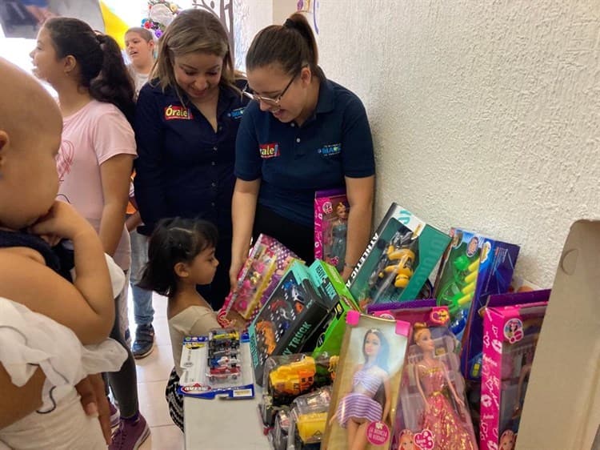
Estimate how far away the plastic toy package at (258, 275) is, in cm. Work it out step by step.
Edge pixels: (281, 243), (220, 323)
Actual size ≈ 29.4 cm
Size in pixels = √((281 - 220)² + (323 - 243)²) = 101 px
Focal length ≈ 460 px
Depth = focal length × actual size / size in pixels = 460 × 29.4 / 101 = 133.9 cm
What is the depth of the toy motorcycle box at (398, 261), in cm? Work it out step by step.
Edge pixels: (417, 216), (362, 307)
Actual size ≈ 23.3 cm
Size in pixels = √((417 - 362)² + (307 - 216)²) = 106 px
Depth = focal length × actual size / size in pixels = 460 × 23.3 / 106 = 101.1 cm
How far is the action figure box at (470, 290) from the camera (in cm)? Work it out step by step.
Edge pixels: (510, 243), (465, 378)
Actual size ≈ 24.8 cm
Size in pixels = √((510 - 465)² + (378 - 243)²) = 142 px
Depth = focal length × actual size / size in pixels = 460 × 24.8 / 142 = 80.3 cm
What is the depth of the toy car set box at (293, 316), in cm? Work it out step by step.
Edge pixels: (299, 261), (260, 386)
Actual size ≈ 29.3 cm
Size in pixels = √((299 - 260)² + (386 - 261)²) = 131 px
Depth = focal length × actual size / size in pixels = 460 × 29.3 / 131 = 102.9 cm
